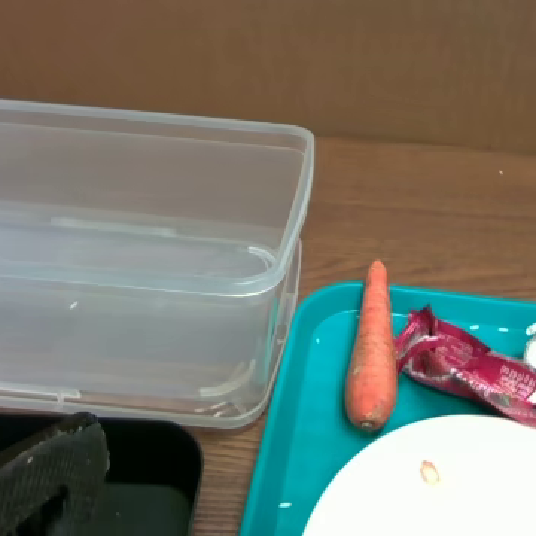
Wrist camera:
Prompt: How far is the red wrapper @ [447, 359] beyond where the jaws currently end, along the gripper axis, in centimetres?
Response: 16.6 cm or so.

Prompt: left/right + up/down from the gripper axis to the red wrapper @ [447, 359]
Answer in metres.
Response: It's 0.066 m right and 0.104 m down.

